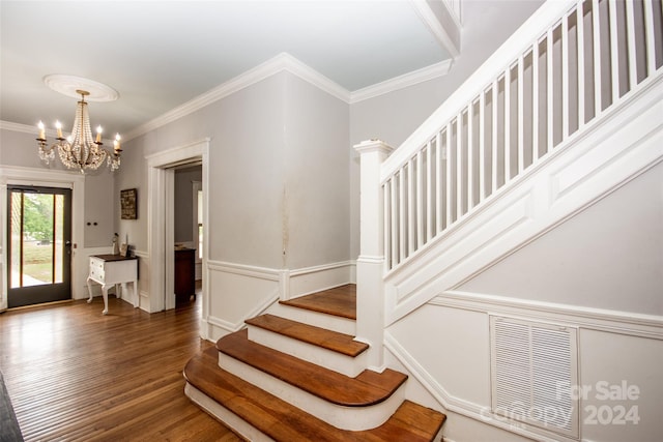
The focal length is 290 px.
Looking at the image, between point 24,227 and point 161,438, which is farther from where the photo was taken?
point 24,227

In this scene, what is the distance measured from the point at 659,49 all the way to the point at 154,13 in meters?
3.42

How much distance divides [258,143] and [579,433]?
302 cm

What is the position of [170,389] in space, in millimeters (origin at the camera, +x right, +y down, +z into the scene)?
(-1323, 1387, 2395)

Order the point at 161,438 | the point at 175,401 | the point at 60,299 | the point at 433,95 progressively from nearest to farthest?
the point at 161,438, the point at 175,401, the point at 433,95, the point at 60,299

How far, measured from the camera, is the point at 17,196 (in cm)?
454

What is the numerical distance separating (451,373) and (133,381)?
2576 mm

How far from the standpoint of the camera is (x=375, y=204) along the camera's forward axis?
6.79 ft

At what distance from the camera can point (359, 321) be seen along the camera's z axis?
2.11 m

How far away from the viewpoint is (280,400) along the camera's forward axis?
2.01 m

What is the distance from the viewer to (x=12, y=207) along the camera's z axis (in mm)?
4504

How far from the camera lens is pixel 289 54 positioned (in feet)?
8.61

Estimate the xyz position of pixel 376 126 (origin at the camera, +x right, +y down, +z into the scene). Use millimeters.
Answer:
(503, -1052, 3254)

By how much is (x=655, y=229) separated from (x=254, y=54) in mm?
2933

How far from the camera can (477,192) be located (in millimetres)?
2543

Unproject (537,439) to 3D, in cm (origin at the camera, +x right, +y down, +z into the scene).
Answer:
(110, 117, 157)

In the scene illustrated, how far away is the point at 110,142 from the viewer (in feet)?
17.1

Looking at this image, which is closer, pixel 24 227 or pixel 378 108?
pixel 378 108

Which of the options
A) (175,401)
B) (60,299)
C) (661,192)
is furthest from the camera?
(60,299)

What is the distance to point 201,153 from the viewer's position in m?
3.47

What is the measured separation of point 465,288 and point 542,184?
2.33 feet

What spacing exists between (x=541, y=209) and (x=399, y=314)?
3.45 feet

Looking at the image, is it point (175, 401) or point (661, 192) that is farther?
point (175, 401)
